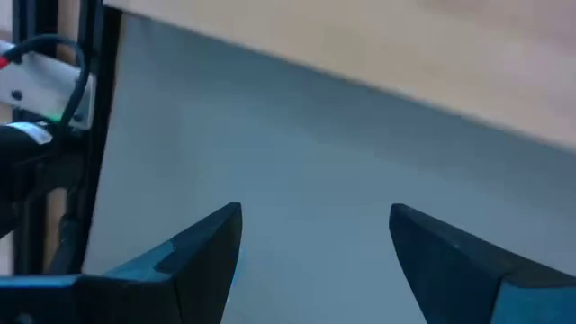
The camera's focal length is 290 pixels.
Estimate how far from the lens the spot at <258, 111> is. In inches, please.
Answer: Close to 10.0 in.
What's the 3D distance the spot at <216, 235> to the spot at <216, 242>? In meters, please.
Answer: Roughly 0.002 m.
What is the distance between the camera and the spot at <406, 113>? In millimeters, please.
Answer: The spot at <406, 113> sits about 243 mm away.
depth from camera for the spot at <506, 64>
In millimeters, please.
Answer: The spot at <506, 64> sits about 184 mm away.
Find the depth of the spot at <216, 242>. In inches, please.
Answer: About 3.1 in.
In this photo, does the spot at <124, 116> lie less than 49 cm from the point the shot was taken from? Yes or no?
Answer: Yes.
